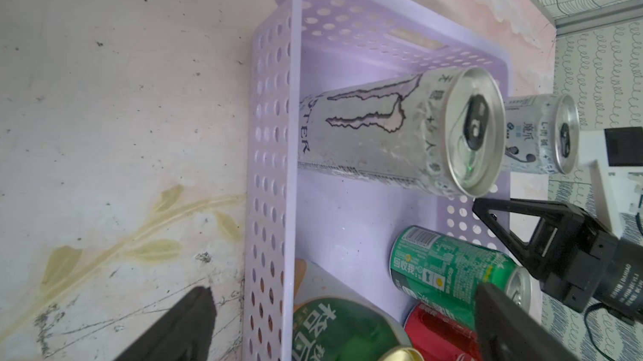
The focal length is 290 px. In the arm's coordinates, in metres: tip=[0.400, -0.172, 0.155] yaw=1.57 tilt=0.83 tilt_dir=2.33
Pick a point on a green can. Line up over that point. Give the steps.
Green can: pixel (438, 267)
Going straight down, the gripper lands at: (221, 227)
Gap right in the picture: about 0.167 m
Gap up in the picture: about -0.046 m
Picture right, in the arm's axes = (cos(yaw), sin(yaw)) = (cos(1.57), sin(1.57)) = (0.001, 1.000)
Picture up, in the arm's axes = (-sin(yaw), cos(yaw)) = (-1.000, 0.001)
Move = gap right * picture right + gap up * picture up = 0.167 * (0.001, 1.000) + (-0.046) * (-1.000, 0.001) = (0.046, 0.167) m
New position = tip + move = (0.400, -0.172) + (0.046, 0.167) = (0.446, -0.005) m
Length of the move = sqrt(0.046^2 + 0.167^2) = 0.173 m
Lined up before moving (within 0.02 m)? 0.173 >= 0.02, so no
